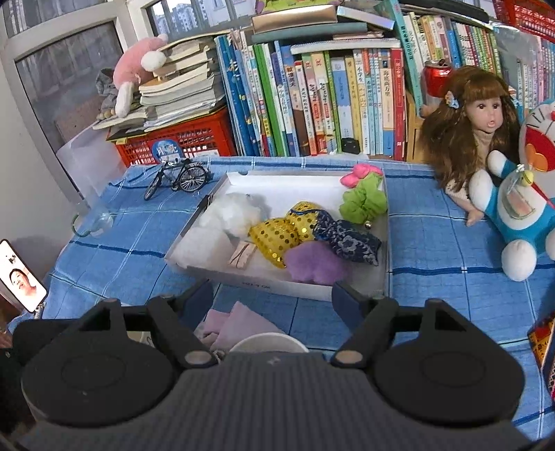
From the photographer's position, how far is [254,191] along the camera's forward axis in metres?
0.47

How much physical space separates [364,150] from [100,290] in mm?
593

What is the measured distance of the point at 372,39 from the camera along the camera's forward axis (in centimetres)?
34.7

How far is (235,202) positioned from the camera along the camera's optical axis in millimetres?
375

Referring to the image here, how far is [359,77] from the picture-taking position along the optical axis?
416 mm

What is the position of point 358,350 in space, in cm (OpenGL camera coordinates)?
(2.2, -3.4, -6.0)

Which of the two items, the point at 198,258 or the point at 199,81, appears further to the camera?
the point at 199,81

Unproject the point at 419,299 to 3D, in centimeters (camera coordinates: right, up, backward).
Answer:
(17.1, -9.2, -26.1)

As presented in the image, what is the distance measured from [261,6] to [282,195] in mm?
402

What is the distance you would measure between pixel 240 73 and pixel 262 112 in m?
0.10

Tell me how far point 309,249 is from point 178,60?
476 mm

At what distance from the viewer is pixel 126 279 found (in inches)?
14.94

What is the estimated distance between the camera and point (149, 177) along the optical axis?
61.7 cm

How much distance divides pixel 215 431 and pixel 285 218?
341mm

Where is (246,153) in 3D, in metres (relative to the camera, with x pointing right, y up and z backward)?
(-0.065, 0.153, -0.566)

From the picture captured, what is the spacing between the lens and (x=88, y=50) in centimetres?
47.4

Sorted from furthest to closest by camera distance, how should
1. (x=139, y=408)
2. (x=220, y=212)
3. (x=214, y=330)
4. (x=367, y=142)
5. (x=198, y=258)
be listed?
(x=367, y=142), (x=220, y=212), (x=198, y=258), (x=214, y=330), (x=139, y=408)

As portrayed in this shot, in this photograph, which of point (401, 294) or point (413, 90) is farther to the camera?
point (413, 90)

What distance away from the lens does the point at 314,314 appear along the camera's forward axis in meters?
0.28

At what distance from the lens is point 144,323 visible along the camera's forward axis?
0.07 m

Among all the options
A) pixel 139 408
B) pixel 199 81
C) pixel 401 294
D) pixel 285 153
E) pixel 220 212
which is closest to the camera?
pixel 139 408

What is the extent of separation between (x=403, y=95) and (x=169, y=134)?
20.06 inches

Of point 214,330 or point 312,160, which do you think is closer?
point 214,330
